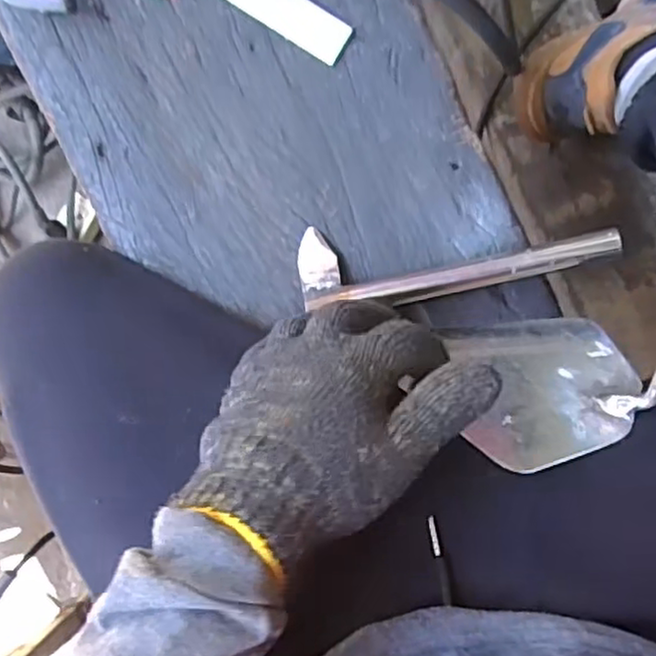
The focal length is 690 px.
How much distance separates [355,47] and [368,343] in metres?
0.203

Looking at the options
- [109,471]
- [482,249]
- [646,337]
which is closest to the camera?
[109,471]

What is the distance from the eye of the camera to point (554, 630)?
1.024ft

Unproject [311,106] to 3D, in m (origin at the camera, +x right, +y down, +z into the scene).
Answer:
(-0.010, -0.141, 0.450)

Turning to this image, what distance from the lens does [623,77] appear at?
23.92 inches

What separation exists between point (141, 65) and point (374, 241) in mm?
191

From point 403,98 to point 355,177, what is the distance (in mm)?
55

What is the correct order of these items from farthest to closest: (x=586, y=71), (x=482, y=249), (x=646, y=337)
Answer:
(x=646, y=337), (x=586, y=71), (x=482, y=249)

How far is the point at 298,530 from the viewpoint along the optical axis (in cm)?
29.7

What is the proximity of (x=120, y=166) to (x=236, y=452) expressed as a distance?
248 millimetres

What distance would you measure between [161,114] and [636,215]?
51.1cm

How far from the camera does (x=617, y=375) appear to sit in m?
0.391

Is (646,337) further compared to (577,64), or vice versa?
(646,337)

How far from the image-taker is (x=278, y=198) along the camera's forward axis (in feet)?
1.504

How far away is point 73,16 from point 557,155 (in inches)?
19.04

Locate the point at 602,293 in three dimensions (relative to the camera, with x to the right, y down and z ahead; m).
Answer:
(0.293, -0.036, 0.736)

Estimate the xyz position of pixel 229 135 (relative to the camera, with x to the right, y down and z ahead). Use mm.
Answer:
(-64, -125, 459)

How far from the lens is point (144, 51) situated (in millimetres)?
463

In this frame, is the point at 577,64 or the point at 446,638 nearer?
the point at 446,638

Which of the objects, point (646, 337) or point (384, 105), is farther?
point (646, 337)

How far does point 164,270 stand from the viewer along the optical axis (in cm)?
47.0

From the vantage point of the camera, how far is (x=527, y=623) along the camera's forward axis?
1.041ft

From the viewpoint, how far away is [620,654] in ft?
0.985
